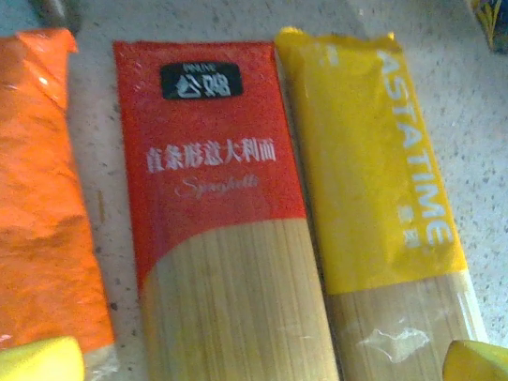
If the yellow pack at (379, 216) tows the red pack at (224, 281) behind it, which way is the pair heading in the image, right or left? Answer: Right
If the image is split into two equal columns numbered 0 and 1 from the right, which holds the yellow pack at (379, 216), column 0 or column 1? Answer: Column 0
